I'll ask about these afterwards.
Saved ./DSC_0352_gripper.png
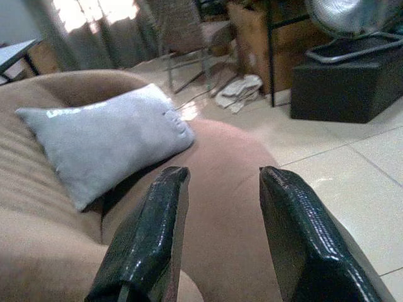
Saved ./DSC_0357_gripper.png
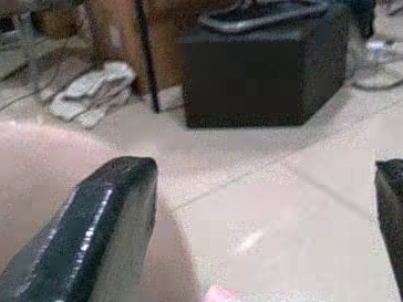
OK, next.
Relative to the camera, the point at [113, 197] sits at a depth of 7.7 cm.
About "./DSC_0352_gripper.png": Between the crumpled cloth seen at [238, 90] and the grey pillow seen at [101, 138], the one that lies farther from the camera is the crumpled cloth.
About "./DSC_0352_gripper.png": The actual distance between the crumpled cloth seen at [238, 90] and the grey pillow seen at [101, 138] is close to 114.7 cm.
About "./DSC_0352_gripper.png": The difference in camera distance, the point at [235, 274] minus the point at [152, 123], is -23.9 cm.
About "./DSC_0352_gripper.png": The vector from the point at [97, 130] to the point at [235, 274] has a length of 45.1 cm.
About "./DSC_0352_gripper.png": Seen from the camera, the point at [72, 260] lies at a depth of 33.1 cm.
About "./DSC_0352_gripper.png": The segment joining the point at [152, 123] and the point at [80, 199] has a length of 26.0 cm.
